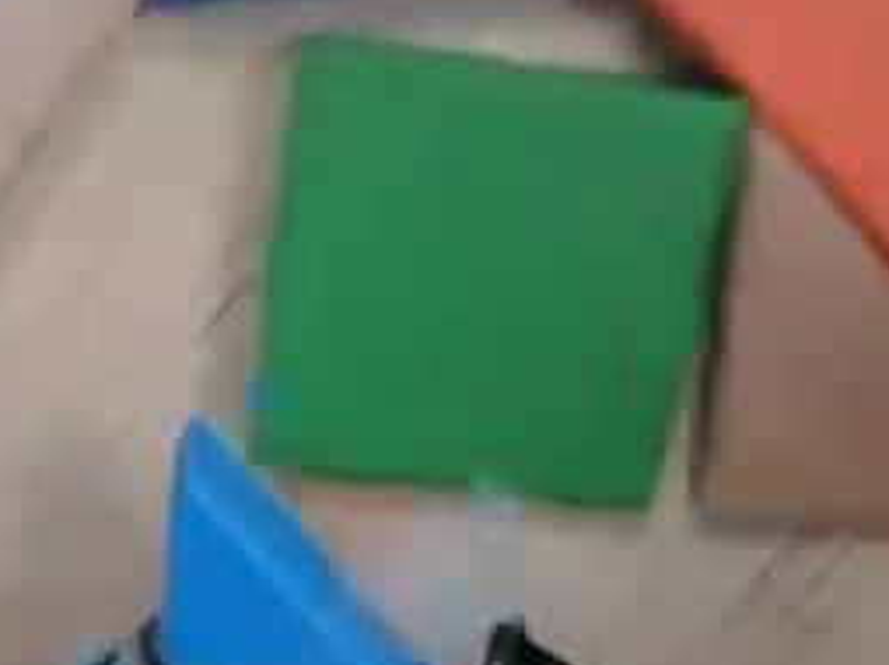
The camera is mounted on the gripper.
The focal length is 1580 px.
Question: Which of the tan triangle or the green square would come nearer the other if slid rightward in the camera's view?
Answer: The green square.

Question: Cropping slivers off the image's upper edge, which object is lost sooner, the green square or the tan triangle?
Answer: The green square.

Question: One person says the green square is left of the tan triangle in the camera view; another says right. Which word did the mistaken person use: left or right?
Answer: Right.

